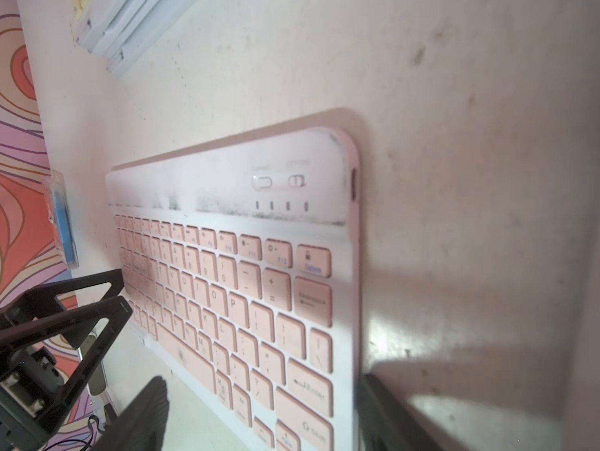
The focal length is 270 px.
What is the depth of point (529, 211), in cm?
6.1
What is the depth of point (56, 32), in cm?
32.3
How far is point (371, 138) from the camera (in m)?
0.083
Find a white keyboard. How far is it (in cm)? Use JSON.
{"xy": [237, 221], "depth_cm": 12.8}
